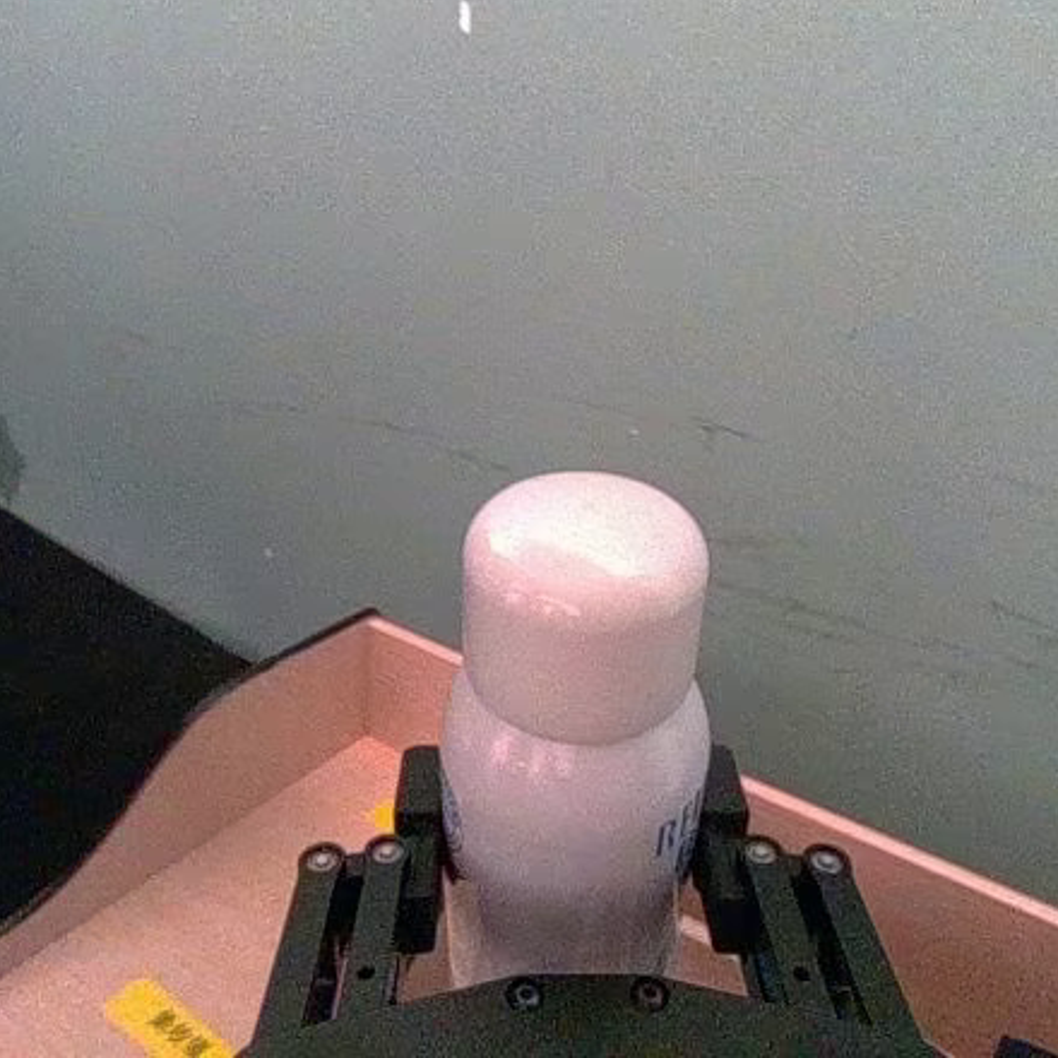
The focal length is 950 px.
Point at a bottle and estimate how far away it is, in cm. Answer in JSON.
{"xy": [573, 751], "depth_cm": 12.6}
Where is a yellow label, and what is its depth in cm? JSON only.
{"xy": [140, 1008], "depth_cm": 26.5}
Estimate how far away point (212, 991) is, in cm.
27.2
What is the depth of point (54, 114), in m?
0.588
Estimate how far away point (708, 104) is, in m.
0.321
